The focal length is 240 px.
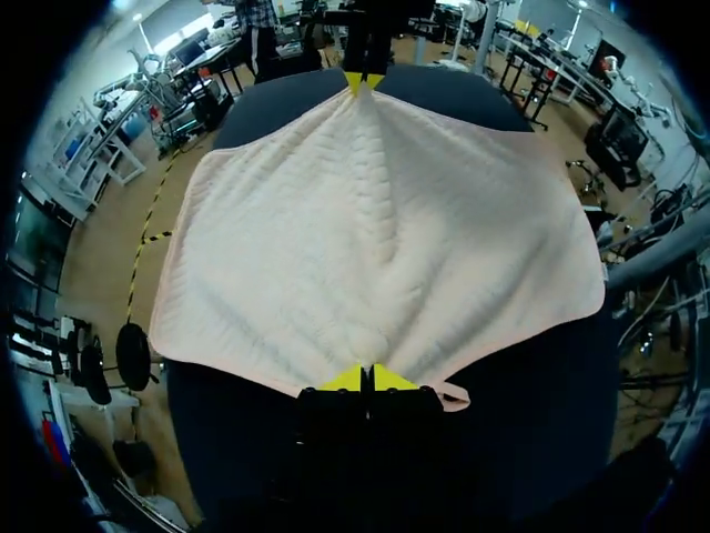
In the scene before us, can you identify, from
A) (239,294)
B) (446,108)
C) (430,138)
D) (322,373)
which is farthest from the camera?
(446,108)

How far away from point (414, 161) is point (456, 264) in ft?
0.416

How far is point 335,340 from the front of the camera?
0.178 metres

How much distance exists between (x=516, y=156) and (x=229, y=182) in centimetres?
40.8

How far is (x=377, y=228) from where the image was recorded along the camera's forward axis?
0.203 m

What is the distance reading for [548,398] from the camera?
7.47 inches

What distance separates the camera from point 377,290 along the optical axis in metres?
0.188

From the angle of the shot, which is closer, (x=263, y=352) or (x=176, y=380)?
(x=263, y=352)

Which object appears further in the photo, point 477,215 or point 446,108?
point 446,108

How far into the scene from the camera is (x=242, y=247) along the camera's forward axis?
0.224 m

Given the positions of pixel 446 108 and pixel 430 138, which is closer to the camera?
pixel 430 138

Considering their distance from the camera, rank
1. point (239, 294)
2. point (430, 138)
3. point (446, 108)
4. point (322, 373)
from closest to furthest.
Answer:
point (322, 373) → point (239, 294) → point (430, 138) → point (446, 108)

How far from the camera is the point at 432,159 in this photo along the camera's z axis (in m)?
0.238

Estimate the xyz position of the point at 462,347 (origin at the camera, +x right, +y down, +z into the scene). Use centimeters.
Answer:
(8.1, 5.9, 17.5)

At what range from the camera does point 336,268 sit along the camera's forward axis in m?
0.198

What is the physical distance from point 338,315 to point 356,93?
9.75 inches

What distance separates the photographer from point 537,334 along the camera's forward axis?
215mm

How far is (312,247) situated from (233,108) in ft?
1.584

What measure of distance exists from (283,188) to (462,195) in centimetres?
19.4

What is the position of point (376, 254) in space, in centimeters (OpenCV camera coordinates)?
(1.1, -1.7, 19.8)

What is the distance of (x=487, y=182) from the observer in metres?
0.234

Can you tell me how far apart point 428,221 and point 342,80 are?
435 mm

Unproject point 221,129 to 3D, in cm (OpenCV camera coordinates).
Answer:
(-30.0, -30.6, 35.7)
